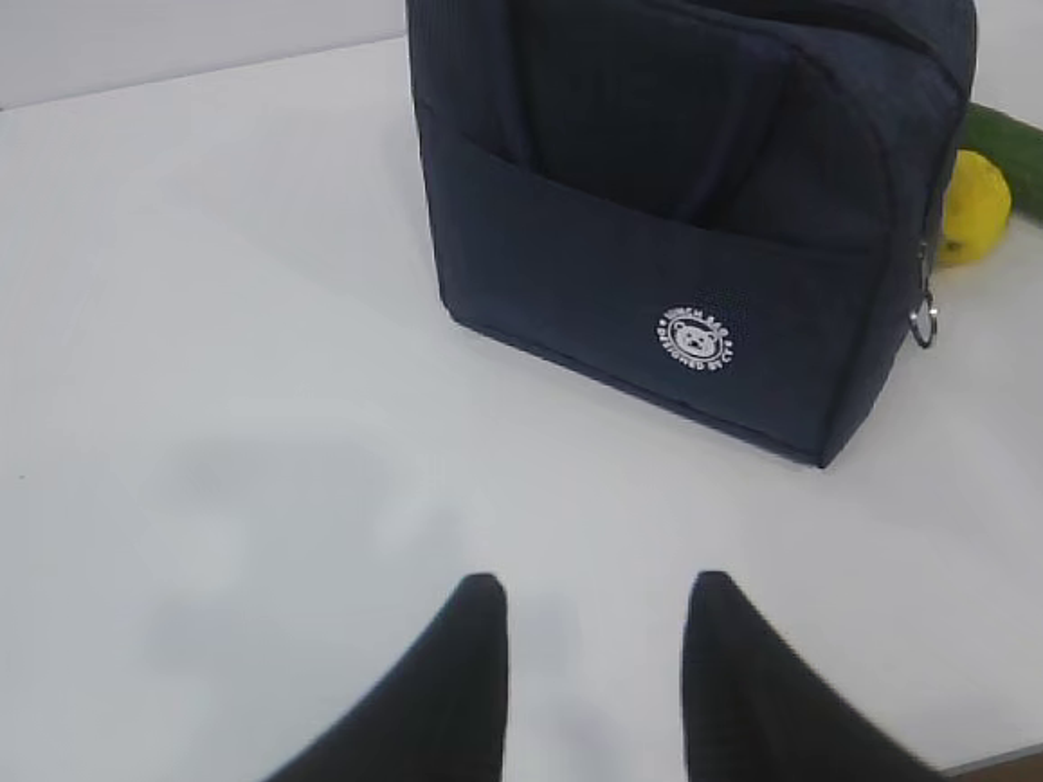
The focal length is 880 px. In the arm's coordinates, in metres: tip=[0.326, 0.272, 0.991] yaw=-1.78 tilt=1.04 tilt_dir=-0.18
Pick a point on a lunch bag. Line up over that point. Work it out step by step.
Lunch bag: at (685, 200)
Going straight down, the gripper lands: below the image
Error right in the image ~ 0.032 m
Error up in the image ~ 0.215 m
Image right, in the arm's axes = (cos(yaw), sin(yaw)) = (cos(-1.78), sin(-1.78)) = (-0.208, -0.978)
Image up, in the arm's axes = (-sin(yaw), cos(yaw)) = (0.978, -0.208)
Move = error right * image right + error up * image up = 0.032 * (-0.208, -0.978) + 0.215 * (0.978, -0.208) = (0.204, -0.076) m
Target = tip + move = (0.326, 0.272) + (0.204, -0.076) = (0.530, 0.196) m
Length of the move = sqrt(0.204**2 + (-0.076)**2) = 0.218 m
Lined up to begin with (within 0.02 m)? 0.218 >= 0.02, so no
